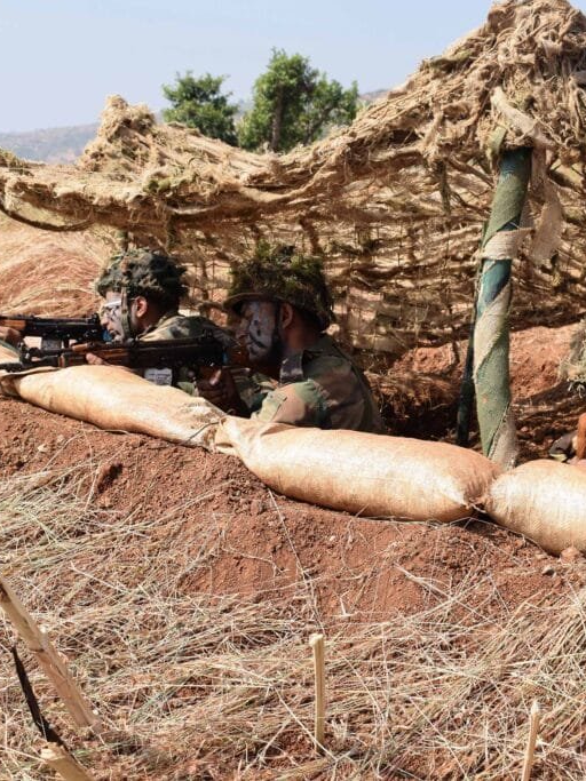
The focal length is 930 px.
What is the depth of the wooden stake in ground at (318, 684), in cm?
202.9
